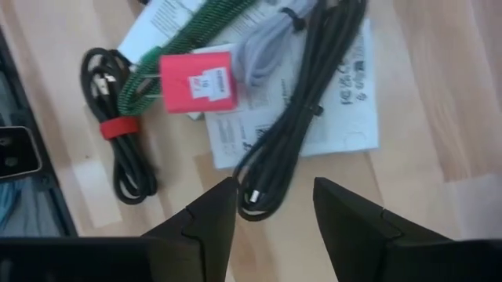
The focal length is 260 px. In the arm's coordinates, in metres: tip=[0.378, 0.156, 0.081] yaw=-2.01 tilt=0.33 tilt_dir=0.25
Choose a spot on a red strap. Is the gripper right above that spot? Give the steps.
Red strap: at (122, 125)
Going straight down, the gripper lands at: (286, 165)
Gap right in the image ≈ -0.127 m
Gap up in the image ≈ 0.022 m
Image right, in the arm's axes = (cos(yaw), sin(yaw)) = (cos(-2.01), sin(-2.01)) = (-0.425, -0.905)
Image up, in the arm's axes = (-sin(yaw), cos(yaw)) = (0.905, -0.425)
Move = gap right · image right + gap up · image up = -0.127 · (-0.425, -0.905) + 0.022 · (0.905, -0.425) = (0.074, 0.106) m
Goal = tip + move = (0.378, 0.156) + (0.074, 0.106) = (0.452, 0.262) m
Distance to move = √(0.074² + 0.106²) = 0.129 m
Lined up (within 0.02 m)? 0.129 ≥ 0.02, so no
